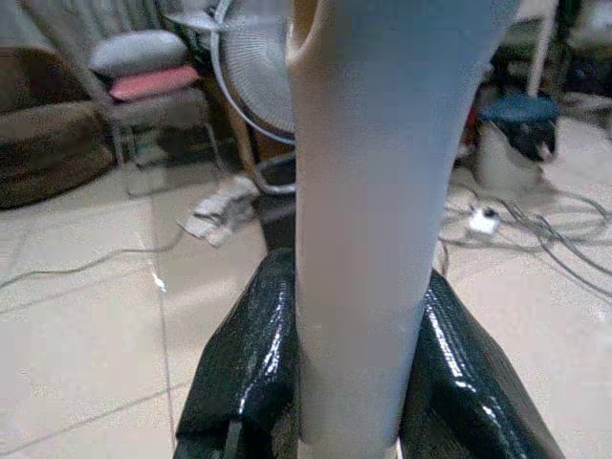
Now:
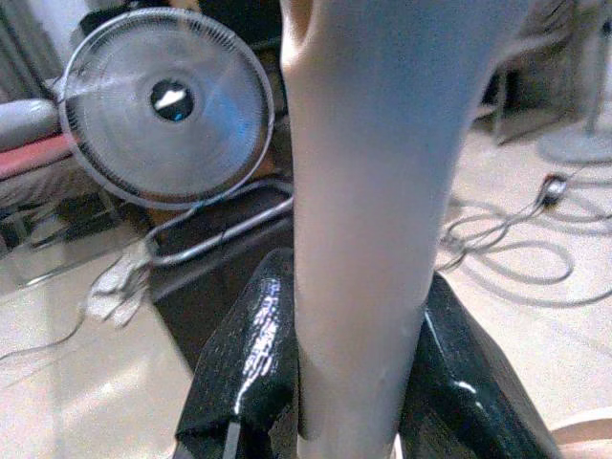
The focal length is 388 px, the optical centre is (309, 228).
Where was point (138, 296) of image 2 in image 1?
[233, 223]
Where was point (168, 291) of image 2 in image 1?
[275, 217]
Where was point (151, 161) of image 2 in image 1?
[279, 97]
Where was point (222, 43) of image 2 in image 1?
out of view
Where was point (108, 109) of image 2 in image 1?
[251, 44]
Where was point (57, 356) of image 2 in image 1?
[160, 260]
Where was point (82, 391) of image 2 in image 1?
[180, 292]
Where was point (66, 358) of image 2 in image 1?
[167, 263]
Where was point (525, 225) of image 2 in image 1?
out of view
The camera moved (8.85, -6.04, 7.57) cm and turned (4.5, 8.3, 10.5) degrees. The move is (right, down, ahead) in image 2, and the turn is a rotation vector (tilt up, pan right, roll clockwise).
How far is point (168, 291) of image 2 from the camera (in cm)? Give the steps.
In image 1: (275, 217)
Lens distortion: small
With the camera's turn undone = (275, 217) rotated by (-4.5, -8.3, -10.5) degrees = (219, 259)
Shift in x = 219 - 168 = 51 px
Pixels from centre = 219 - 309 = -90 px
Depth = (focal length * move right - pixels from centre * move ahead) / shift = (388 * 8.85 - (-90) * 7.57) / 51 = (3433.8 - (-681.3)) / 51 = 4115.1 / 51 = 80.7 cm
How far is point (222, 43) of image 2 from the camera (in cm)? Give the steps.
In image 1: out of view, so can't triangulate
Depth by eye ≈ 86.6 cm
